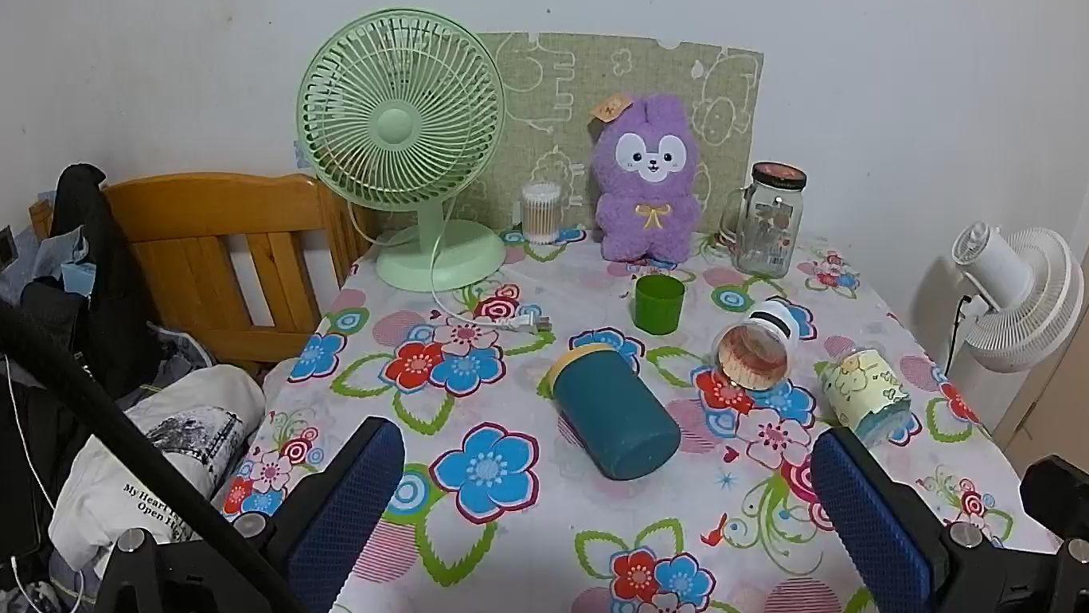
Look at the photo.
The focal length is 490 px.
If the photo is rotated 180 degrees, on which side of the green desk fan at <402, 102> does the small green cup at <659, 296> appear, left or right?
left
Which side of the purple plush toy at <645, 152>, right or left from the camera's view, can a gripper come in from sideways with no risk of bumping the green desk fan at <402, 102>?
right
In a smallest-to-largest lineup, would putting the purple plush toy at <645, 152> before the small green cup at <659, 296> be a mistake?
yes
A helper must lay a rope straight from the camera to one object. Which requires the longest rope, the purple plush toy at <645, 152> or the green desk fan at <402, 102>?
the purple plush toy
